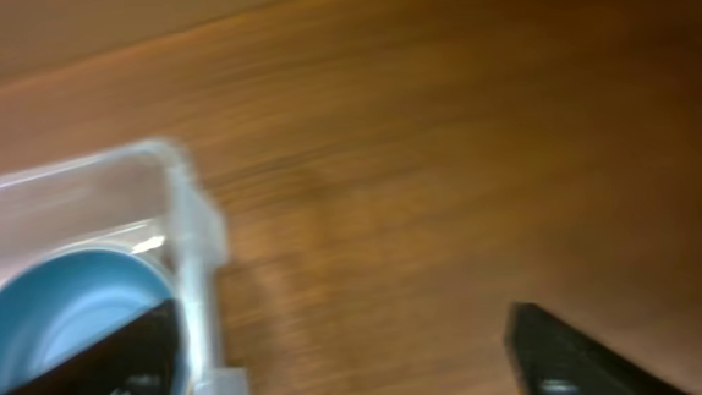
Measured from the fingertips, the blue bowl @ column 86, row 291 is 0.390 meters away.
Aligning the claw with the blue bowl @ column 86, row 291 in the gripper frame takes 0.260 meters to the left and 0.188 meters down.
